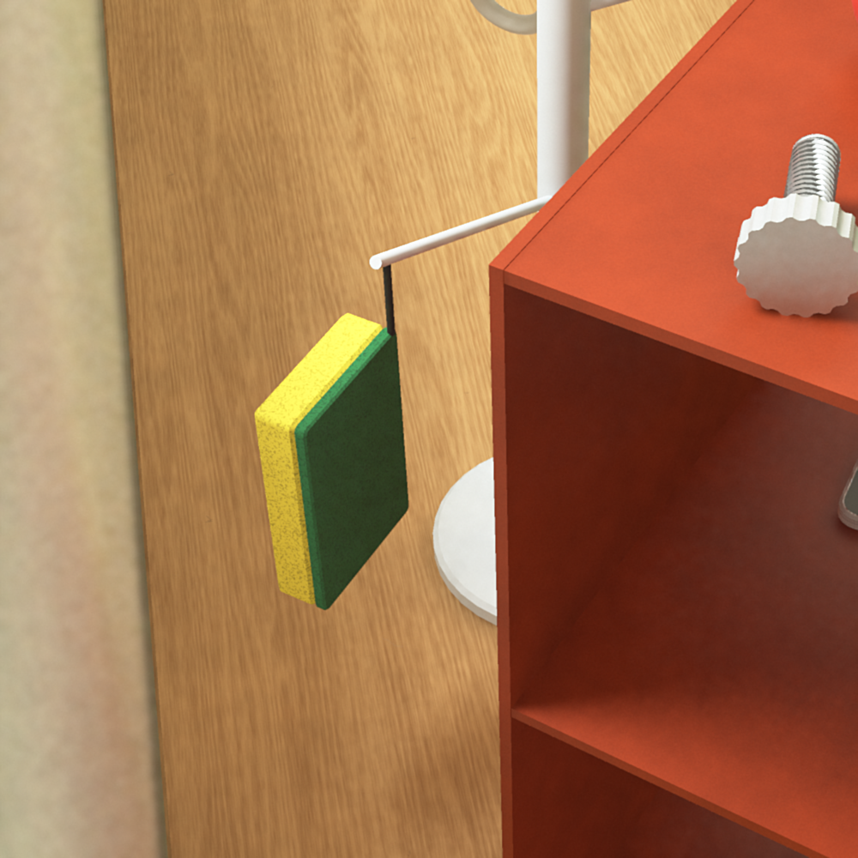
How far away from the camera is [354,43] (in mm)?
1552

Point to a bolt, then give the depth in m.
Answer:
(801, 238), 0.602 m

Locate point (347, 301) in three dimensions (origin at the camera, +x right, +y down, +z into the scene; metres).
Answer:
(-0.053, -0.083, 1.333)

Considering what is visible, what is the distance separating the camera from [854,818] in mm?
755

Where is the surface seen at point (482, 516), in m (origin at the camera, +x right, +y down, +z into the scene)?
(0.031, 0.050, 1.169)

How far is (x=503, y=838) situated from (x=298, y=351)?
50.3 centimetres

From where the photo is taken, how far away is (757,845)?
1.010 meters

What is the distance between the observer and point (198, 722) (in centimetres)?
108.7

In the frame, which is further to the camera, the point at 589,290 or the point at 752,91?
the point at 752,91

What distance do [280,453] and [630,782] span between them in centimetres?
26.0

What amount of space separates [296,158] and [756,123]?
78.5cm

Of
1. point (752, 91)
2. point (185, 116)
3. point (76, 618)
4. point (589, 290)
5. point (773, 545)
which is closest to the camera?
point (589, 290)

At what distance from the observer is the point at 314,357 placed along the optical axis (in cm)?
87.2

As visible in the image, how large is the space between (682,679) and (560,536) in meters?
0.082

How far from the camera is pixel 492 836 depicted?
102.7cm

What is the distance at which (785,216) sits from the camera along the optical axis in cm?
59.9

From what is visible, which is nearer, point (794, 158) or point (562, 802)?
point (794, 158)

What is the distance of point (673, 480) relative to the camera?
87.5 centimetres
